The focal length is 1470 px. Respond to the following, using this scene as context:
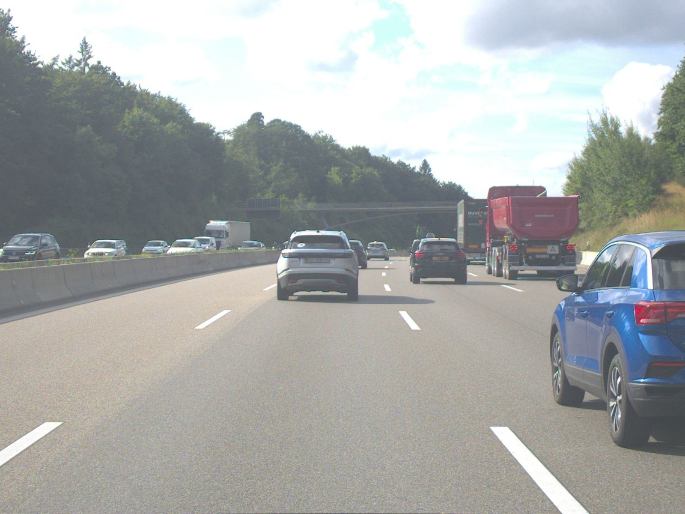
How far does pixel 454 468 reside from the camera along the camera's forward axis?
972 cm

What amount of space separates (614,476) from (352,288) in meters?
23.4

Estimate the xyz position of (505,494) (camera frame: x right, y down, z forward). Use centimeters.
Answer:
(97, 140, 875)

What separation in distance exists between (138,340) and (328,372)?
5.37 m

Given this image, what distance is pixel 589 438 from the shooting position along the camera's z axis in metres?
11.1

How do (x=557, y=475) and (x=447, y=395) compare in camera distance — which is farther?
(x=447, y=395)

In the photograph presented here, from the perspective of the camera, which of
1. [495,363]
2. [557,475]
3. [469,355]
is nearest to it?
[557,475]

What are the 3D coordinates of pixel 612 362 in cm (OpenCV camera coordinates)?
(203, 79, 1104)

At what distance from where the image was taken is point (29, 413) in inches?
492

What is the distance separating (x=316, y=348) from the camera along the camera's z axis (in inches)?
771

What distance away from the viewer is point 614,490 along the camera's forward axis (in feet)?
28.7

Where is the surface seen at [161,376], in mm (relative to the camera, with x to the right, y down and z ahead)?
(-1946, 1277, 15750)

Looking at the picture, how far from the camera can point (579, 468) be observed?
9655 millimetres

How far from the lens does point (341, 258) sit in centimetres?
3231

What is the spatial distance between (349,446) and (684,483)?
2623 mm

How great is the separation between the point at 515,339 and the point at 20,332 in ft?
24.8

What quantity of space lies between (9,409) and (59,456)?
287cm

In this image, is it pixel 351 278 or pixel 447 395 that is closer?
pixel 447 395

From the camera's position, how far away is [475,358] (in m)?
18.1

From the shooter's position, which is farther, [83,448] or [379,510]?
[83,448]

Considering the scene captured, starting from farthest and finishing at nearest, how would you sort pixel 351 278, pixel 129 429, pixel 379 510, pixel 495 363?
pixel 351 278 → pixel 495 363 → pixel 129 429 → pixel 379 510

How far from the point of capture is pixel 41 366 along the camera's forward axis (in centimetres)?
1682

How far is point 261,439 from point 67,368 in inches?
246
